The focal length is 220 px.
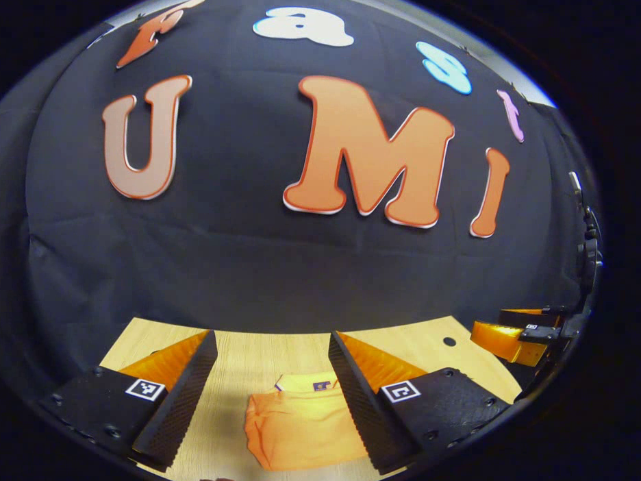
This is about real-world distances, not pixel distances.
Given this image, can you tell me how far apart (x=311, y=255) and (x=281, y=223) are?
0.344 ft

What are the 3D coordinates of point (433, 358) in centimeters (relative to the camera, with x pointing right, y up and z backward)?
(36.1, -38.3, -50.1)

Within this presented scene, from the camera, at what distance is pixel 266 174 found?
1.257 feet

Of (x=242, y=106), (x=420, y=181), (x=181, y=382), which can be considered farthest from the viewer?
(x=420, y=181)

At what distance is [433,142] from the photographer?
414 mm

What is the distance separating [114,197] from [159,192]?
14.3 centimetres

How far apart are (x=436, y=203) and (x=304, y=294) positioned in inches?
16.26

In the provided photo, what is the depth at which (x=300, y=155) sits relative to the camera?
38.5cm

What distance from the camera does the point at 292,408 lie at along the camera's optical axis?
310 millimetres

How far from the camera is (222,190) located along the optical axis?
0.374 metres

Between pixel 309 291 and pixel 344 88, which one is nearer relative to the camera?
pixel 344 88

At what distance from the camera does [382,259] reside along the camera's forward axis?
20.32 inches

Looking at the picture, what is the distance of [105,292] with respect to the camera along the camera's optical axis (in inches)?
14.07

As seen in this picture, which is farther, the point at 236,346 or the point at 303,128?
the point at 236,346

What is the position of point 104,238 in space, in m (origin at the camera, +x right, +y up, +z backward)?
(-0.516, 0.010, -0.337)

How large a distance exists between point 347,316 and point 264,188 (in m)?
0.432

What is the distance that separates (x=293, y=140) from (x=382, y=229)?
0.941 ft

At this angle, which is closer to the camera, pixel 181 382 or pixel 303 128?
pixel 181 382

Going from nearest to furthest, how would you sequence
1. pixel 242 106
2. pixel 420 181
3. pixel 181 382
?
pixel 181 382 → pixel 242 106 → pixel 420 181

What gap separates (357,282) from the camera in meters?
0.527

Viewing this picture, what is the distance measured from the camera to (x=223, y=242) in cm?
41.7

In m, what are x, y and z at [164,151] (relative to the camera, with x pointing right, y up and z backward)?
(-0.295, 0.206, -0.316)

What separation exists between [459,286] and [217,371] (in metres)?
0.781
